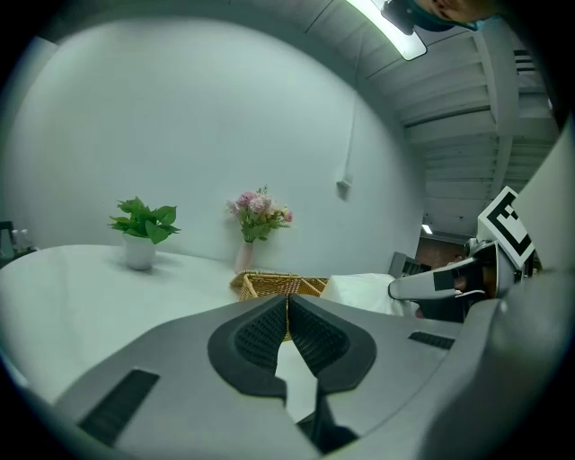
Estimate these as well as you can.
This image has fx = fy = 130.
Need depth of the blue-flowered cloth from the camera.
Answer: Not found.
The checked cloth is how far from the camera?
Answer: Not in this picture.
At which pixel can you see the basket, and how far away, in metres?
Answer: [270, 285], 0.355 m
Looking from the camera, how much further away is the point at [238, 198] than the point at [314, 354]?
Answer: 0.355 m.
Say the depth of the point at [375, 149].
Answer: 0.959 m.
